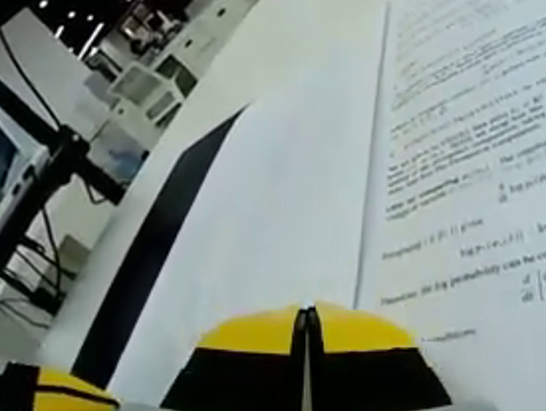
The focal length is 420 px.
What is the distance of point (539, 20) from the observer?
132 mm

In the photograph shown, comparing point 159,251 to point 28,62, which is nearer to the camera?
point 159,251

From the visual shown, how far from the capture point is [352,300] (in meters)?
0.130

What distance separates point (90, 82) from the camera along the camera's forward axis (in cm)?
360.4

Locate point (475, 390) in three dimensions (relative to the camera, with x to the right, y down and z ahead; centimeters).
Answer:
(4.3, 4.3, 8.0)

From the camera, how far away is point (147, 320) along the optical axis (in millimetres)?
248

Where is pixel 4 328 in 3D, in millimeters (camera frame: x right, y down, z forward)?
(-1060, 539, 1385)

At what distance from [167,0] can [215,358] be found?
5431mm

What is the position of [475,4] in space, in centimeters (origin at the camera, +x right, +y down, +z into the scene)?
(10.3, -9.8, 17.7)

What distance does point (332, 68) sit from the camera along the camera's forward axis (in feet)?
0.901

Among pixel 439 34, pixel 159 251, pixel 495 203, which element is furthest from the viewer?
pixel 159 251

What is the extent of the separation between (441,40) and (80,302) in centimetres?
42.2

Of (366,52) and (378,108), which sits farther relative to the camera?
(366,52)

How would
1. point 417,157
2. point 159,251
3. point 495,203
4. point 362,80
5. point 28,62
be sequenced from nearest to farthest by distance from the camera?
point 495,203 < point 417,157 < point 362,80 < point 159,251 < point 28,62

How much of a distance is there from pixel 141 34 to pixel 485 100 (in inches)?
212.66

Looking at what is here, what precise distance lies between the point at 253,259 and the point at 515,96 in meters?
0.132

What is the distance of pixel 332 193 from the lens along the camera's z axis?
0.586 feet

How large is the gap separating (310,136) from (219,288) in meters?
0.098

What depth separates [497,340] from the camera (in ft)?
0.274

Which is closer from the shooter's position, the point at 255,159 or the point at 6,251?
the point at 255,159

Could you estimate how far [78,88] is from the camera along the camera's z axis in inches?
161.17

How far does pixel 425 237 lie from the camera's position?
0.399ft

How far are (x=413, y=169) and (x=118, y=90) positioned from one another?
345.0 cm
